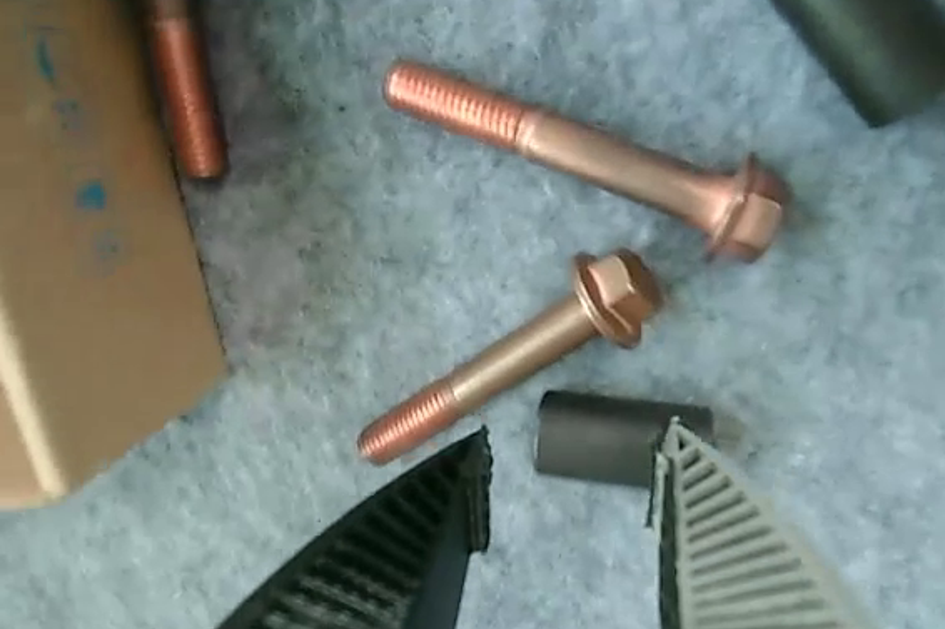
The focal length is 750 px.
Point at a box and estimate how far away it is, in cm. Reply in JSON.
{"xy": [109, 339], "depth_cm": 13.6}
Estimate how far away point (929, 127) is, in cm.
13.0
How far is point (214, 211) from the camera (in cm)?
16.1
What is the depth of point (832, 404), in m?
0.150
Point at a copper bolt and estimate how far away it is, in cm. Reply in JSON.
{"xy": [737, 209], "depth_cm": 12.7}
